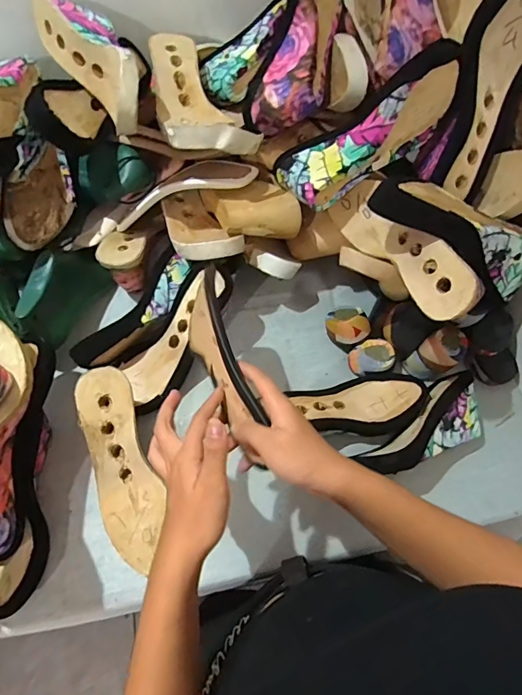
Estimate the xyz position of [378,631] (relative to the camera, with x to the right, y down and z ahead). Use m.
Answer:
(0.090, 0.219, 0.346)

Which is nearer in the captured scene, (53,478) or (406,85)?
(406,85)

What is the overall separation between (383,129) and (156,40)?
32.4cm

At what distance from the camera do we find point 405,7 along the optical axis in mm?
505

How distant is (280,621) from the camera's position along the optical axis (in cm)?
35.1

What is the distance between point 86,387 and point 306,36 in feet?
1.564

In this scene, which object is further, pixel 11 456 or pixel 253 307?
pixel 253 307

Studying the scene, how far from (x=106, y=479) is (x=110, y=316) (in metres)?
0.245

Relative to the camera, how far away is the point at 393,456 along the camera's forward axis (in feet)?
1.661

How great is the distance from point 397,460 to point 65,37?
2.067 ft

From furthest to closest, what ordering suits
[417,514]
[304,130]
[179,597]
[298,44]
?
[304,130] > [298,44] > [417,514] > [179,597]

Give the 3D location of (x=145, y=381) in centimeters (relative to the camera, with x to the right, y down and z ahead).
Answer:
(-15.3, 4.5, 59.6)

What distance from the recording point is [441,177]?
514mm

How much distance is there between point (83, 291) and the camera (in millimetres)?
628

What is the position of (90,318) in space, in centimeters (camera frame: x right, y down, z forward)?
(-24.3, -4.1, 63.8)

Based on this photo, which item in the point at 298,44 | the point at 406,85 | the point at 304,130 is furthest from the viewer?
the point at 304,130

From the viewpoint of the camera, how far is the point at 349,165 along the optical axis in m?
0.515

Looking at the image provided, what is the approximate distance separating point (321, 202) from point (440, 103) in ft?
0.537

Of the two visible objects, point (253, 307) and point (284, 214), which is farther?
point (253, 307)

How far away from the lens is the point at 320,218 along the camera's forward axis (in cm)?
59.5

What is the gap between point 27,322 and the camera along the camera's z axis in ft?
1.821

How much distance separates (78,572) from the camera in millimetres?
509

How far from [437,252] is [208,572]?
1.420 ft
